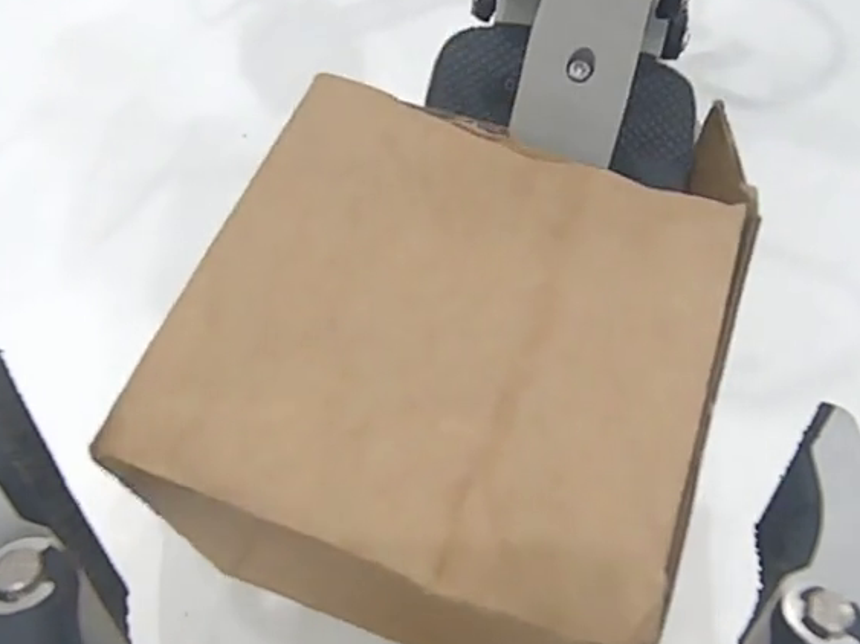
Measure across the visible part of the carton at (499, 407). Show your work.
Physical size ≈ 7.6 cm
Opposite edges: (171, 308), (699, 467)
Size in pixels = √((699 - 171)² + (467 - 308)²) = 551 px
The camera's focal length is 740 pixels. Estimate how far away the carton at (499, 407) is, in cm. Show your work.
Depth = focal length · physical size / size in pixels = 740 · 7.6 / 551 = 10.2 cm
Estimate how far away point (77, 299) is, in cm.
20.3
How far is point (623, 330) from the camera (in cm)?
10.5
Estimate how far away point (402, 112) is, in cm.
12.5
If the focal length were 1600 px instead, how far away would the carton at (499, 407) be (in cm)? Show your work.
Depth = focal length · physical size / size in pixels = 1600 · 7.6 / 551 = 22.1 cm
